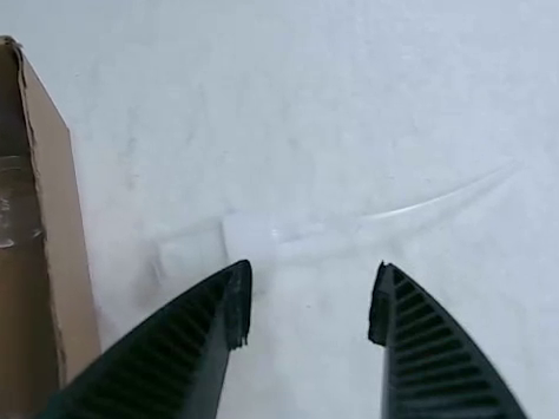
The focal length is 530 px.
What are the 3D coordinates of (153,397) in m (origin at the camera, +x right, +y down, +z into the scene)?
(-0.021, 0.032, 0.090)

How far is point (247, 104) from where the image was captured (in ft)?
0.795

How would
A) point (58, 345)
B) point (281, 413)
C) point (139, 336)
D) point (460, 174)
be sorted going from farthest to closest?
point (460, 174) → point (281, 413) → point (58, 345) → point (139, 336)

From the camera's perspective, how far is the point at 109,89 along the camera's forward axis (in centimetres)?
24.6

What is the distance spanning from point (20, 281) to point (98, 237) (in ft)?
0.104

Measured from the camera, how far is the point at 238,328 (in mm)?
128

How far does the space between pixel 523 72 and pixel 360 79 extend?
0.254 ft

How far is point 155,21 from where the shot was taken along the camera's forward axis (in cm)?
26.6

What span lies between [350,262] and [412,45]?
0.393 ft

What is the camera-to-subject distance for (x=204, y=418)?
0.102 metres

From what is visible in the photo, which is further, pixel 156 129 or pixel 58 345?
pixel 156 129

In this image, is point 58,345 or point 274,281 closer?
point 58,345

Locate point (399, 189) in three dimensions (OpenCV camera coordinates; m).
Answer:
(0.050, -0.008, 0.222)

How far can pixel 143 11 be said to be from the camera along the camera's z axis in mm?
269

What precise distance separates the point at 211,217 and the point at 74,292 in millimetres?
62

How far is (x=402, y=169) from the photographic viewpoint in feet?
0.743

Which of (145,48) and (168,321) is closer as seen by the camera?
(168,321)

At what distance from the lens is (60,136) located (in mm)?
212

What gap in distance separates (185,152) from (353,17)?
0.371ft

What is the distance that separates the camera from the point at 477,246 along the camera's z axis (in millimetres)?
209

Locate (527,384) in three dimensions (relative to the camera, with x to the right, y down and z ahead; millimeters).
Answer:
(87, 61, 184)

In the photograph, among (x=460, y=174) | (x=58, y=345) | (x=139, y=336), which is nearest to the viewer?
(x=139, y=336)

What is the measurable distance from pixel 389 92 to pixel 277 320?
0.392ft
